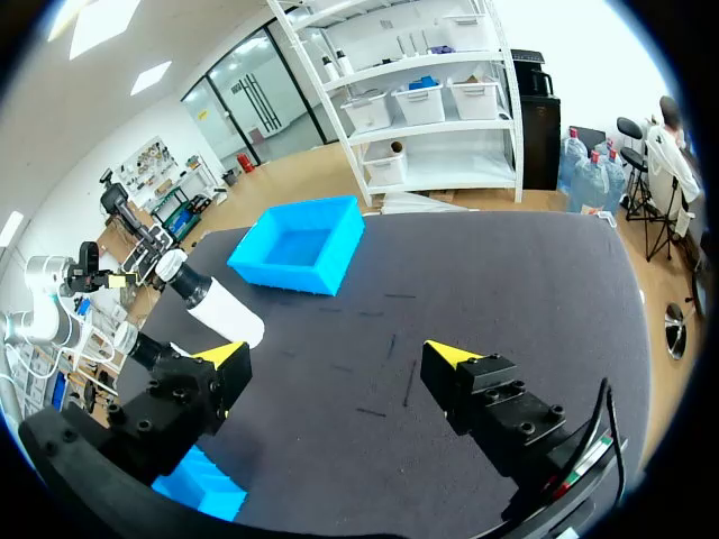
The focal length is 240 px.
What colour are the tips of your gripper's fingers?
The tips of the gripper's fingers are yellow.
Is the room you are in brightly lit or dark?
The room is brightly lit.
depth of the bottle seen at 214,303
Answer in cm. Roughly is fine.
About 28 cm
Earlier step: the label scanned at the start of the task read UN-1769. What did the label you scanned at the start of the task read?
UN-1769
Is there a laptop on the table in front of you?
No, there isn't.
